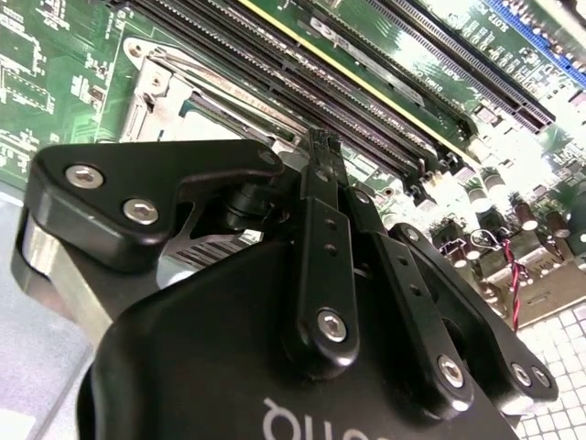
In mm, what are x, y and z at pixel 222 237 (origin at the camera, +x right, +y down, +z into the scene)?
(-21, 6, 114)

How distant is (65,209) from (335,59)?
103mm

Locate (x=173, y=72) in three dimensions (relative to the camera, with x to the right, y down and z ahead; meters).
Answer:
(-0.048, -0.060, 0.148)

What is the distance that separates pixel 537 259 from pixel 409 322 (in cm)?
13.1

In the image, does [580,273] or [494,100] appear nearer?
[494,100]

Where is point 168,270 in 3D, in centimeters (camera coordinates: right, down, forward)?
(-8.2, 3.5, 24.3)

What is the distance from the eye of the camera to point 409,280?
3.72 inches

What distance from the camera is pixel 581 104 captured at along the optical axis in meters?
0.138

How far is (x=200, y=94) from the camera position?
0.152 metres

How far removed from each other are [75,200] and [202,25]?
95mm

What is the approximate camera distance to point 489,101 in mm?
142

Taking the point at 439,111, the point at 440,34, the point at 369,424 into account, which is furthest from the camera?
the point at 439,111

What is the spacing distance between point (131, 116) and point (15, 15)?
56 mm

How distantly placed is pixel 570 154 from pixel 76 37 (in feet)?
0.696

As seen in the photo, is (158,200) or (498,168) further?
(498,168)

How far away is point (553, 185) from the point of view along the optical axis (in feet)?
0.536

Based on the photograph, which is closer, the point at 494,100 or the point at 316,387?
the point at 316,387

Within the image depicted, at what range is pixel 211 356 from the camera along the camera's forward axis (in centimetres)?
6.0

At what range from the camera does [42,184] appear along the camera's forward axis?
6.9 cm

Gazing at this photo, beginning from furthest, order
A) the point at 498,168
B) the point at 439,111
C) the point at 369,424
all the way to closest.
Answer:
the point at 498,168
the point at 439,111
the point at 369,424

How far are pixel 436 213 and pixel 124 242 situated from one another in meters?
0.155

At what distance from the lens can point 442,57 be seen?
12.4cm

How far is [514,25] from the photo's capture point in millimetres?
116
